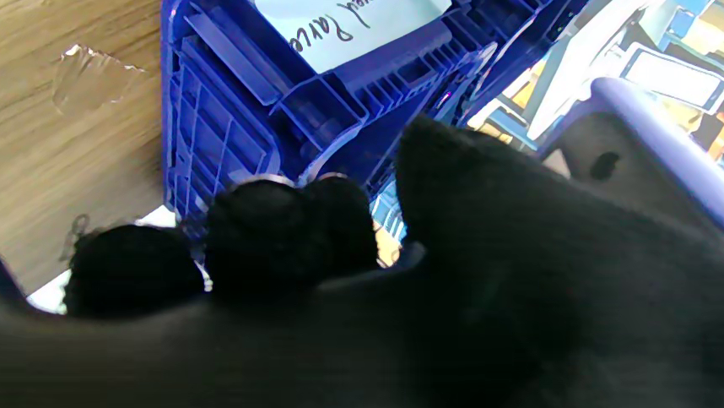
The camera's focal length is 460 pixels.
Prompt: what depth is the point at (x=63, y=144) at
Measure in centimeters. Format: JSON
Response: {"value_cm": 31.1}

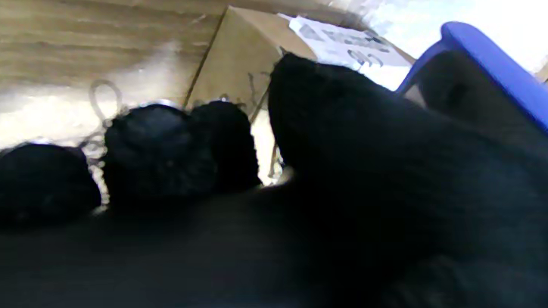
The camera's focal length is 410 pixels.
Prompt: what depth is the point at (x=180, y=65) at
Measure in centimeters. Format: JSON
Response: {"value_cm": 14.8}

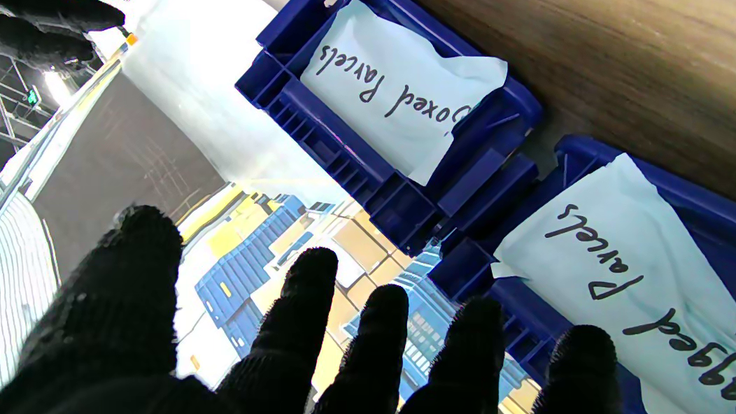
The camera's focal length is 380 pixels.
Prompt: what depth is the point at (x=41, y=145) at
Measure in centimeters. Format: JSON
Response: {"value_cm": 86.7}

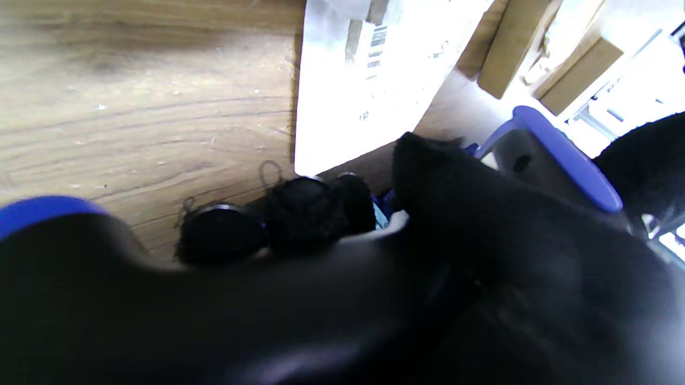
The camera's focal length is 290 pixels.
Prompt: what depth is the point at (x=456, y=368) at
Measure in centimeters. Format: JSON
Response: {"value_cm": 5.9}

